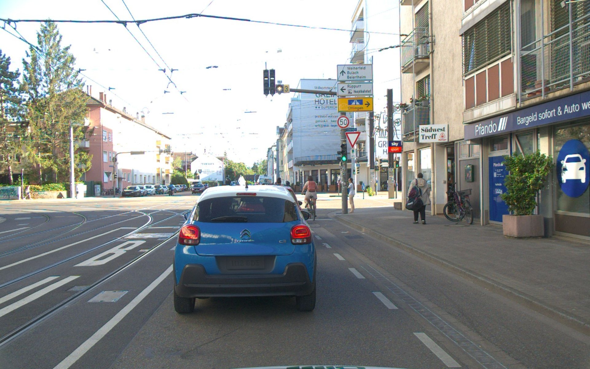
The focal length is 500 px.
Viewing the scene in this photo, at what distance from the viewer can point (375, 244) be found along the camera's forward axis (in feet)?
41.1

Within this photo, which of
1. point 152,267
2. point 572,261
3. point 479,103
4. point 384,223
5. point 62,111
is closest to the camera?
point 572,261

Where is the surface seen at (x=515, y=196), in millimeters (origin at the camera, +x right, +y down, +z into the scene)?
(4994, 329, 11506)

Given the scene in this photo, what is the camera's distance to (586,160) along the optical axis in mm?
10413

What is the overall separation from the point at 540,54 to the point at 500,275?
18.7 feet

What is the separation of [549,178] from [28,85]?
57.8 metres

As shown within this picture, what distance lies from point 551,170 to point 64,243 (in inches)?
475

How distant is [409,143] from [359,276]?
589 inches

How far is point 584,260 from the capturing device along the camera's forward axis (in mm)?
8181

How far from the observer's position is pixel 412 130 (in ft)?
66.1

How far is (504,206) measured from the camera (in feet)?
45.8

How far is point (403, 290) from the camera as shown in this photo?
24.1ft

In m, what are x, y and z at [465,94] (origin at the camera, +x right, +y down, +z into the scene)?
(4.90, -2.45, 14.70)

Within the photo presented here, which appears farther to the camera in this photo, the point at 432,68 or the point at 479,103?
the point at 432,68

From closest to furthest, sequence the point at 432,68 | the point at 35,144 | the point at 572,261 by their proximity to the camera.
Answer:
the point at 572,261 < the point at 432,68 < the point at 35,144

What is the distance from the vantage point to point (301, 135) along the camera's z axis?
74.1 metres

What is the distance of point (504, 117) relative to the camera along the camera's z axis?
1264 cm

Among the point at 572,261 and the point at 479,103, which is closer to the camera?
the point at 572,261

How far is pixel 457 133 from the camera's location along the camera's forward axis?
1684cm

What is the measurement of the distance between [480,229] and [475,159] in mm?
2872

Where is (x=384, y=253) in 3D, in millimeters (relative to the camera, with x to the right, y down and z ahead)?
(1835, 1497, 10773)

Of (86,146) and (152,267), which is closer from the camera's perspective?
(152,267)

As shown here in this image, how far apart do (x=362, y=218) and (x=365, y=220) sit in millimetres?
1122
